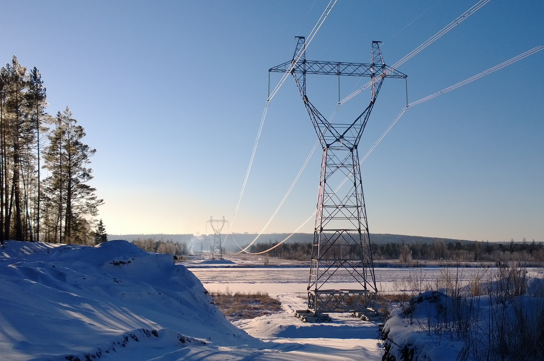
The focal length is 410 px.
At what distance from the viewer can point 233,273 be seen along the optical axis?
2613 inches

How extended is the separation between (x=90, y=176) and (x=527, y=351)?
4486cm

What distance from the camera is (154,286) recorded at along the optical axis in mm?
15234

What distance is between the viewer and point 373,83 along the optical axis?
23875mm

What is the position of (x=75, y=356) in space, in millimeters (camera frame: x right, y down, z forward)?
(-3041, 2732, 6309)

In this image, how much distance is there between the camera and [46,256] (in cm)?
1716

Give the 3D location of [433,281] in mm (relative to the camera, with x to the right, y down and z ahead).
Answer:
(3903, 2442, 9812)

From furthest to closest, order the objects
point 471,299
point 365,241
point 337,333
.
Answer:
point 365,241 > point 337,333 > point 471,299

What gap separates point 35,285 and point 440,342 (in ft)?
30.3

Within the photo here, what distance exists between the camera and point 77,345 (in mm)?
6902

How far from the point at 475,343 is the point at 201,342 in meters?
7.33

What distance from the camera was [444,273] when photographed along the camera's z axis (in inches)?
358

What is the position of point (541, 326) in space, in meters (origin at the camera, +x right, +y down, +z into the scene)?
(3.25, 1.77, 4.92)

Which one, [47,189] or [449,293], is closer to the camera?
[449,293]

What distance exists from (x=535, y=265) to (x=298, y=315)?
52.5 feet

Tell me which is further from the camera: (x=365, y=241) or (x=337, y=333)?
(x=365, y=241)

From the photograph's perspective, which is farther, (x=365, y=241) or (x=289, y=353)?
(x=365, y=241)

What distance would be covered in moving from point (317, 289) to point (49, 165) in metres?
32.1

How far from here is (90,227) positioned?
44.4 metres

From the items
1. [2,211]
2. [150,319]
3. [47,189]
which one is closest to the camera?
[150,319]

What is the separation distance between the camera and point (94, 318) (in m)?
9.26

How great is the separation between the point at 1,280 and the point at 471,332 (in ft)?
31.7

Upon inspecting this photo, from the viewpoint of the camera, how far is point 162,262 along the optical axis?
17.3 m
